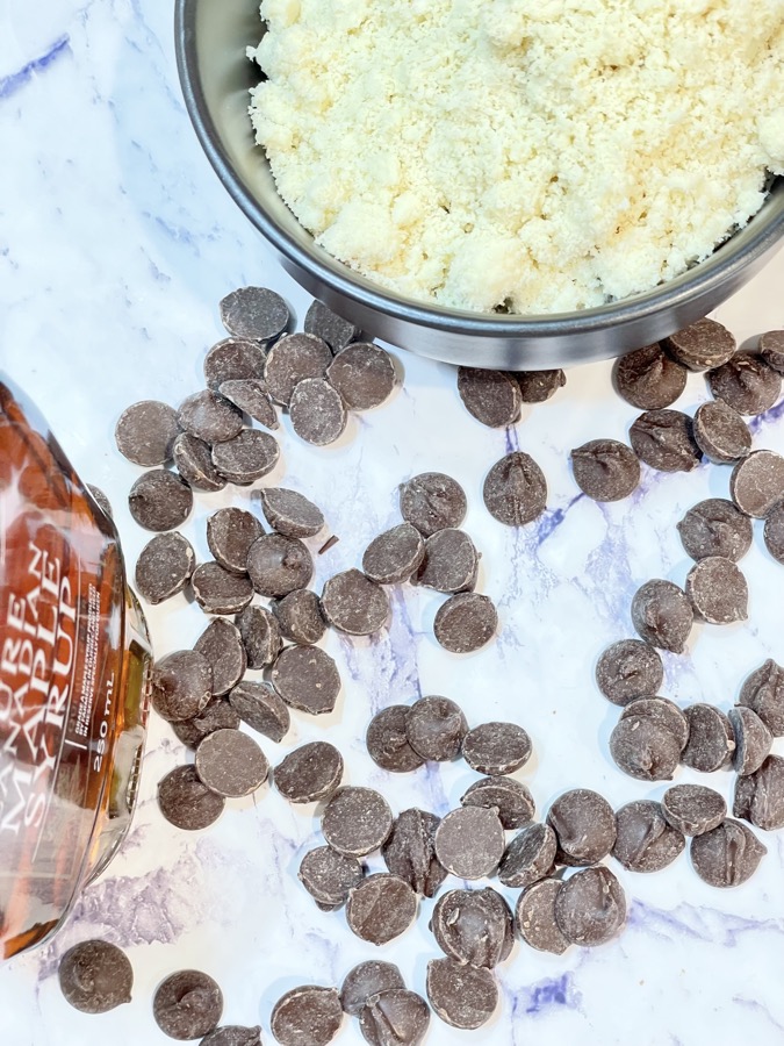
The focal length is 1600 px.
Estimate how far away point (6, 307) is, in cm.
35.2
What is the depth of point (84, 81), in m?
0.359
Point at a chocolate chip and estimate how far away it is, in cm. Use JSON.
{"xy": [415, 852], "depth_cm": 32.6}
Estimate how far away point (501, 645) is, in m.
0.336
